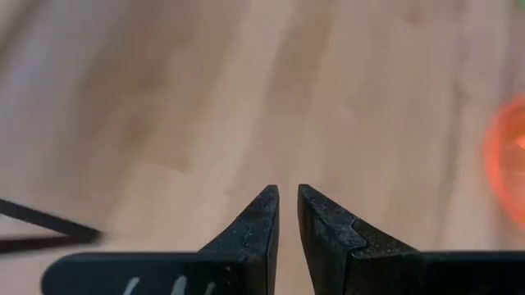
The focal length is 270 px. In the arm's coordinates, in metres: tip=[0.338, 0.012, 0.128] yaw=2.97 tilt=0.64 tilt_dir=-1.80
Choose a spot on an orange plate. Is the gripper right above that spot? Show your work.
Orange plate: pixel (505, 134)
Going straight down, the gripper lands at: (270, 214)
Offset right in the image ≈ 0.230 m
Offset up in the image ≈ 0.074 m
Image right, in the arm's axes = (cos(yaw), sin(yaw)) = (cos(2.97), sin(2.97)) = (-0.985, 0.171)
Image up, in the arm's axes = (-sin(yaw), cos(yaw)) = (-0.171, -0.985)
Move = offset right × image right + offset up × image up = 0.230 × (-0.985, 0.171) + 0.074 × (-0.171, -0.985) = (-0.239, -0.034) m
New position = tip + move = (0.338, 0.012) + (-0.239, -0.034) = (0.099, -0.022) m
Length of the move = √((-0.239)² + (-0.034)²) = 0.241 m
Lined up (within 0.02 m)? 0.241 ≥ 0.02, so no
